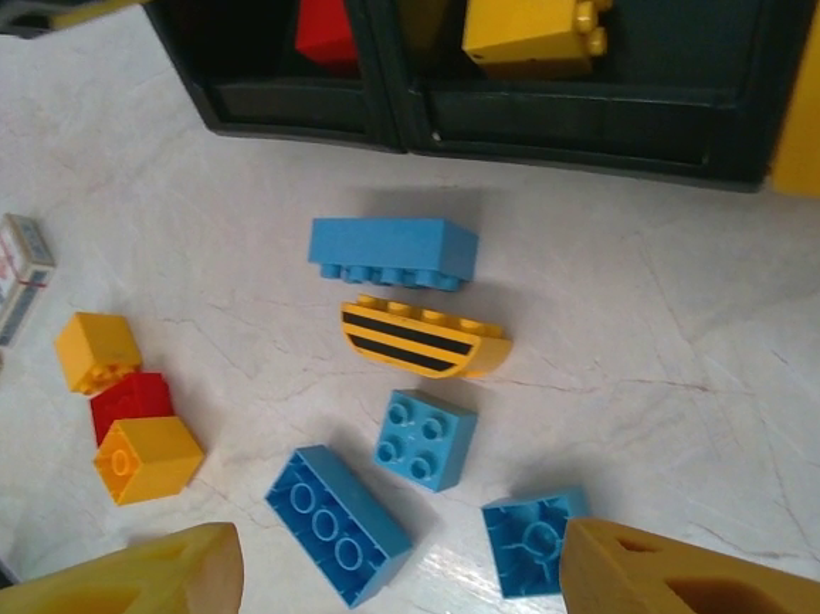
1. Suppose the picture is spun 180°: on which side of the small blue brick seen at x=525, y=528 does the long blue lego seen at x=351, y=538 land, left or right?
right
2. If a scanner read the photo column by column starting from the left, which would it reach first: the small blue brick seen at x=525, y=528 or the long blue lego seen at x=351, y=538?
the long blue lego
